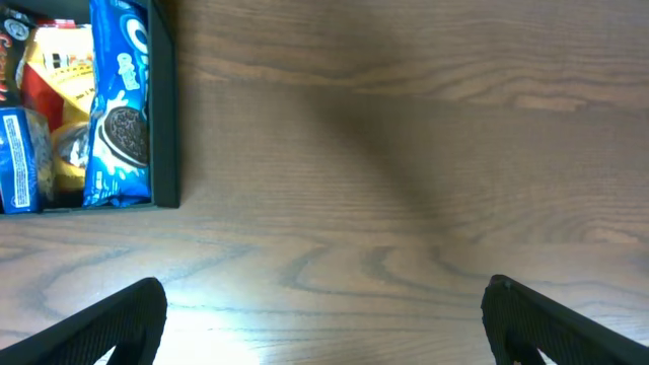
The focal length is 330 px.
> Give the straight-line distance between the cookie packet at (x=120, y=112) and the tool tip. Use inches. Leave out the unit.
9.0
